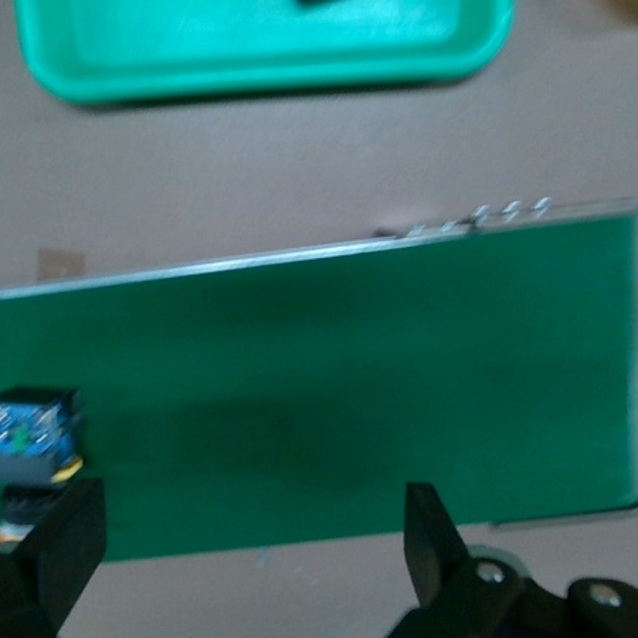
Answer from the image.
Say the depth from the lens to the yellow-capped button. Approximately 25.7 cm.
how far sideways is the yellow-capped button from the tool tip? Left 11.6 cm.
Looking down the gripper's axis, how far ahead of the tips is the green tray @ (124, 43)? Approximately 16.1 cm.
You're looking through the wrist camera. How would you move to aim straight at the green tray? Left 8.3 cm; up 18.5 cm.
